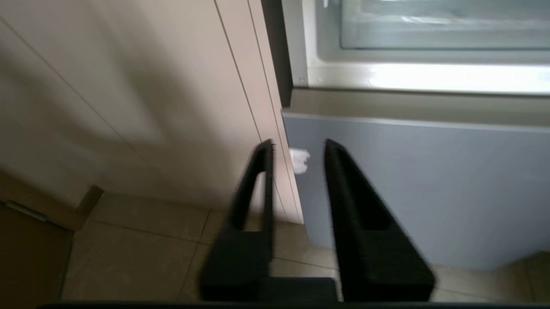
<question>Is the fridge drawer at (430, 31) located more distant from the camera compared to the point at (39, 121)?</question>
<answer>No.</answer>
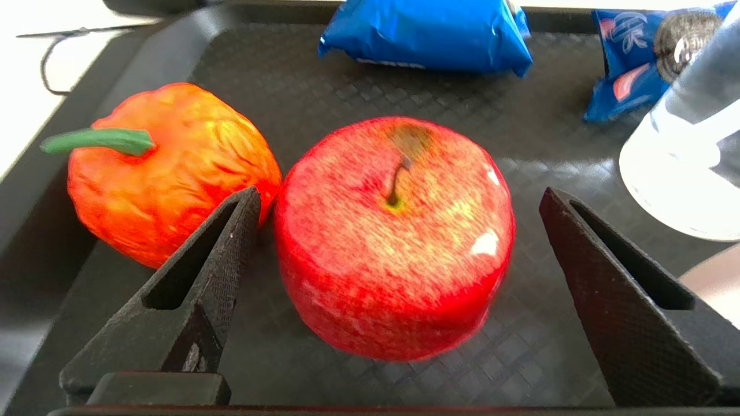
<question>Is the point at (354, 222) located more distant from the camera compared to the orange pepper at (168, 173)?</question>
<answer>No.</answer>
